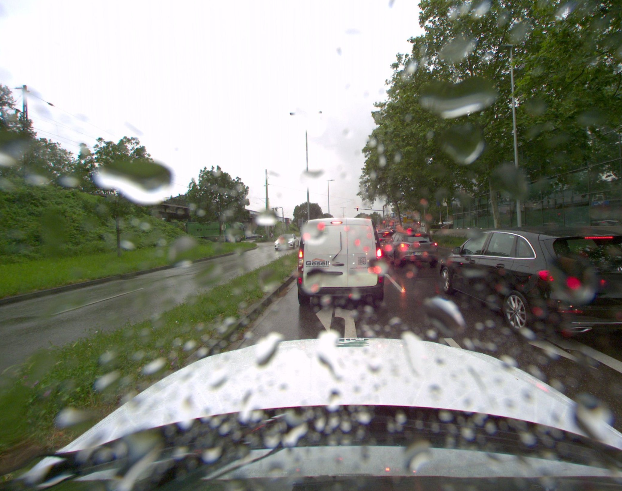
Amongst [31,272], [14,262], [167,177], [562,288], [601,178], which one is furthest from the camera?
[601,178]

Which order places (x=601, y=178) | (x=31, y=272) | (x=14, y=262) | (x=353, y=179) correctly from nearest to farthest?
(x=353, y=179), (x=31, y=272), (x=14, y=262), (x=601, y=178)

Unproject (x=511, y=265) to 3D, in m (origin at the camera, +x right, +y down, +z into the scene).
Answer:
(3.02, 0.29, 4.09)

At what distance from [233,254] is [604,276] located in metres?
24.2

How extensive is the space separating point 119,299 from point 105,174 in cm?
1183

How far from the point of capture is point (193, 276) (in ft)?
40.4

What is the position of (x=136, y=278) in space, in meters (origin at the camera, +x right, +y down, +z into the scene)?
(-7.60, 1.40, 13.99)

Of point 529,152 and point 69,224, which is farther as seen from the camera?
point 69,224

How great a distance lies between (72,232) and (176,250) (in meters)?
6.56

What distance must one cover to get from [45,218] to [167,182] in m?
9.48

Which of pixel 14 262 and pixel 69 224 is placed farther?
pixel 69 224

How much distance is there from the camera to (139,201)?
71.2 ft

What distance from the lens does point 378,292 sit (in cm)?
548

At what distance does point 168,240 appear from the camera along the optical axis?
3009 centimetres

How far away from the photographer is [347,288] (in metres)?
5.52

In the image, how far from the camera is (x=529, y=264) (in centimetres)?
373

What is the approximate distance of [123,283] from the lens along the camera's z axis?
1398 cm

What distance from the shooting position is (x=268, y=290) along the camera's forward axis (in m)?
6.85

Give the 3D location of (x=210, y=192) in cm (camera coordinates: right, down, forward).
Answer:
(-1118, -606, 3446)

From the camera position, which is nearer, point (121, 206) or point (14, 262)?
point (14, 262)

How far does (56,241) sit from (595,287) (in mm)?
25720

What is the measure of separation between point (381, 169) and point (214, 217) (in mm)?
19104

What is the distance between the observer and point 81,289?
452 inches
